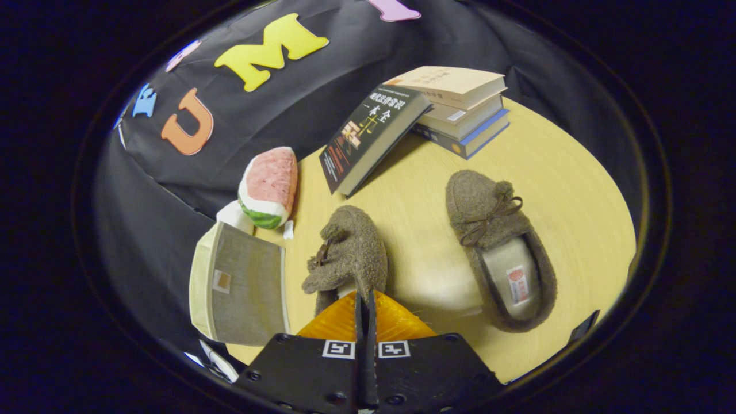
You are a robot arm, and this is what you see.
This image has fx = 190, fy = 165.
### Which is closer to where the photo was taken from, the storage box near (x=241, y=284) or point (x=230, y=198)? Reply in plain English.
Going with the storage box near (x=241, y=284).

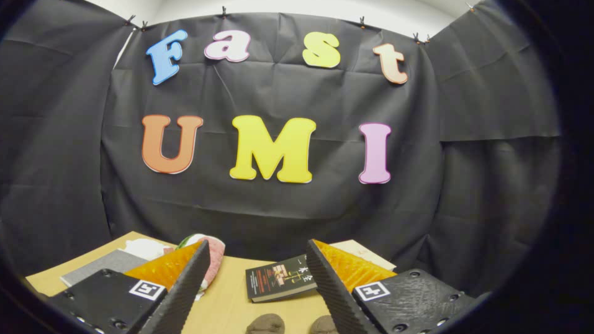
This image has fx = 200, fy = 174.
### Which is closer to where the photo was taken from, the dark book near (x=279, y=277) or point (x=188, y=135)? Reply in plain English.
Going with the dark book near (x=279, y=277).

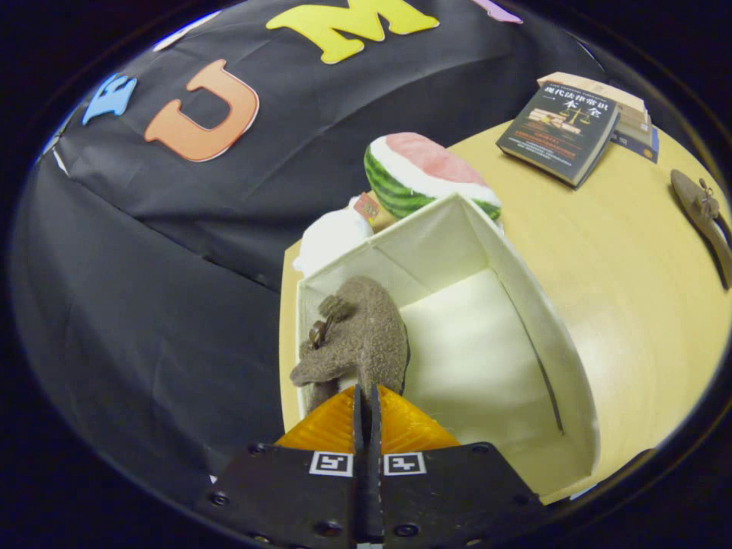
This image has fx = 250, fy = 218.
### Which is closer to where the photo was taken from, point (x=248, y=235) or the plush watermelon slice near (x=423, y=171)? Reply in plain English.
Going with the plush watermelon slice near (x=423, y=171).

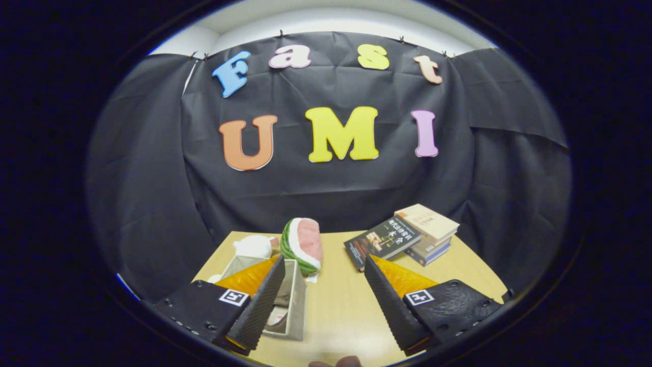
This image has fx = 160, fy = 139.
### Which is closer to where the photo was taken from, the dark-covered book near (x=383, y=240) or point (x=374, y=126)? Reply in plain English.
Going with the dark-covered book near (x=383, y=240).

